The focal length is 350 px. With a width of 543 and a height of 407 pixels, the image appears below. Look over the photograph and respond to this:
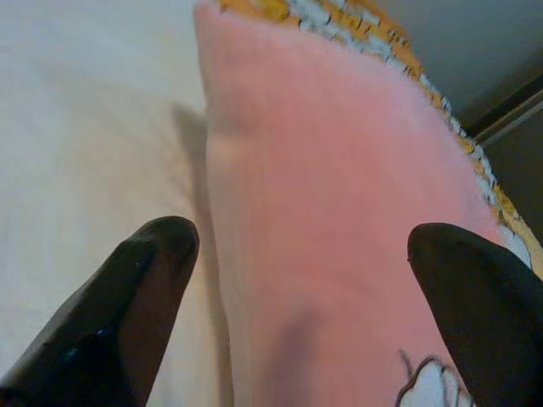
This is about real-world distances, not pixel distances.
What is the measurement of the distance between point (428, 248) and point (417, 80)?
947 millimetres

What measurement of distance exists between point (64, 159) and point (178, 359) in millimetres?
174

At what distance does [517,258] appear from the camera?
0.076 m

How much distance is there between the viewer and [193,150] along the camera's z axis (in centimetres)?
34.4

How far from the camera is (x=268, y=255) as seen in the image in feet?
0.656

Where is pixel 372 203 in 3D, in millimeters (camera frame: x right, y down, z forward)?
(59, 0, 207)

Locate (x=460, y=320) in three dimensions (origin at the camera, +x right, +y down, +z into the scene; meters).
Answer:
(0.043, 0.027, 0.080)

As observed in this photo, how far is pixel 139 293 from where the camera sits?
0.066 m

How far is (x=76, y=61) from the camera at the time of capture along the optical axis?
32.7 centimetres

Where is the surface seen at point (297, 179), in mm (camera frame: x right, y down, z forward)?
(14, -15, 213)

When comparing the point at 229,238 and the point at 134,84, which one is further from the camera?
the point at 134,84

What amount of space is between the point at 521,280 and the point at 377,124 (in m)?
0.192

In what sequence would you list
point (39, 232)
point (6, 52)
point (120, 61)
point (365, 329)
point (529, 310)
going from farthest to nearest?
point (120, 61) → point (6, 52) → point (39, 232) → point (365, 329) → point (529, 310)

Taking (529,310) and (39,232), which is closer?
(529,310)

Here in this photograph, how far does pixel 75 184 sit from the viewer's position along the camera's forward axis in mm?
259

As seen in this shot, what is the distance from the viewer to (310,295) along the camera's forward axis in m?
0.189

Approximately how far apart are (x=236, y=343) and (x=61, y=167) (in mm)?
187

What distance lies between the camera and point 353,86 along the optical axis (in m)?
0.254

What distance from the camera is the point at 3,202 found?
8.87 inches

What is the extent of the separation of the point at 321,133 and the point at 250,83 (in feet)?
0.206

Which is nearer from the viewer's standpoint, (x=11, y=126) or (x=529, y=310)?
(x=529, y=310)

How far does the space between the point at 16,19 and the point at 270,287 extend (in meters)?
0.344

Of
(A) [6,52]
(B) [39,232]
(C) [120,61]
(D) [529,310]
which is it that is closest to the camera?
(D) [529,310]
